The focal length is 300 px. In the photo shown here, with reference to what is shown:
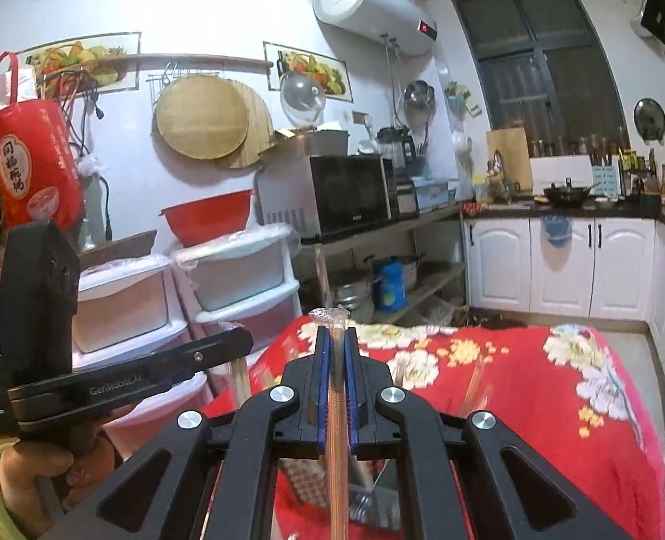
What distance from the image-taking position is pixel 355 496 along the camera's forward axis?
22.4 cm

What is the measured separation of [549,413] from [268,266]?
762 mm

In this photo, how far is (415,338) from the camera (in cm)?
61.8

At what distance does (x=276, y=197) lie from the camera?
3.410ft

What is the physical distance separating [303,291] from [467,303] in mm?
1193

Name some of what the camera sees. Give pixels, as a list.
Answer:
- mesh utensil holder [377,500]

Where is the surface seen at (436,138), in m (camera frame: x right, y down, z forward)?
(0.741, -0.936, 1.863)

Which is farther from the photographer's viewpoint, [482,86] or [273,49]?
[482,86]

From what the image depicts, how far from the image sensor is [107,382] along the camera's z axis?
8.8cm

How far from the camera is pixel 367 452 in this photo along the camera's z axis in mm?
67

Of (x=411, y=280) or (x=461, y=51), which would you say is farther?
(x=461, y=51)

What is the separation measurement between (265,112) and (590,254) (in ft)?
5.89

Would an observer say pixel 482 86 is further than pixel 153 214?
Yes

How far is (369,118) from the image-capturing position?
162.0cm

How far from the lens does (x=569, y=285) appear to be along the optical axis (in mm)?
1289

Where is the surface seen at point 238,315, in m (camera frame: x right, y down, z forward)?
(-0.245, 0.120, 0.743)

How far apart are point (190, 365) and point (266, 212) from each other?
3.362 feet

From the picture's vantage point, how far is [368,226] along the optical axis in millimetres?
1089
